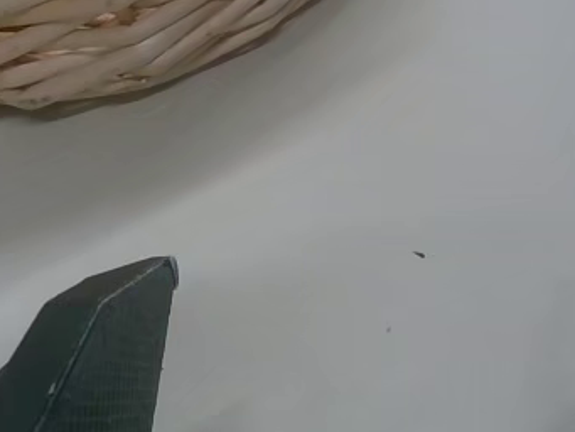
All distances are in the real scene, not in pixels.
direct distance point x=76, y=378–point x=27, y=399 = 0.5 cm.
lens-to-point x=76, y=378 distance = 6.7 cm.
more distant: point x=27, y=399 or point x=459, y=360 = Point x=459, y=360.
